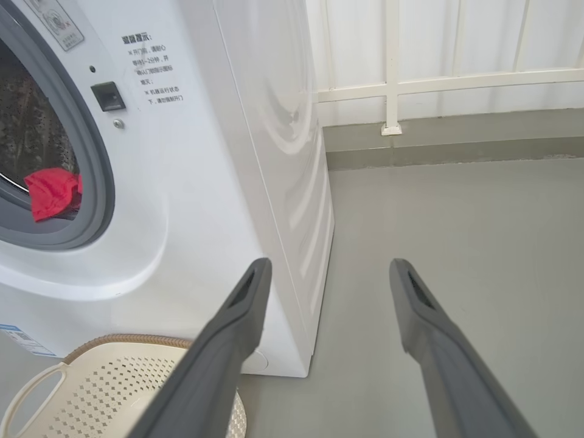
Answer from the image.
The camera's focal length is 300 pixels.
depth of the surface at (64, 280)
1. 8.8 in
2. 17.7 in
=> 2. 17.7 in
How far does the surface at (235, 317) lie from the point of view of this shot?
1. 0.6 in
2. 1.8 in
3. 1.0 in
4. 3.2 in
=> 4. 3.2 in
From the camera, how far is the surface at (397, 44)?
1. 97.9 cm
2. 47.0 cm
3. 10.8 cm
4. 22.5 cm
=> 1. 97.9 cm
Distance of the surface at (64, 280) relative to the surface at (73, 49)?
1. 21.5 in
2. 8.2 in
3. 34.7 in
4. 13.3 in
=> 4. 13.3 in
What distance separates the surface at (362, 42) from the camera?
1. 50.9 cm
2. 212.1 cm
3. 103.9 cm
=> 3. 103.9 cm
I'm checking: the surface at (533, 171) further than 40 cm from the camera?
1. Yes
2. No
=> 1. Yes
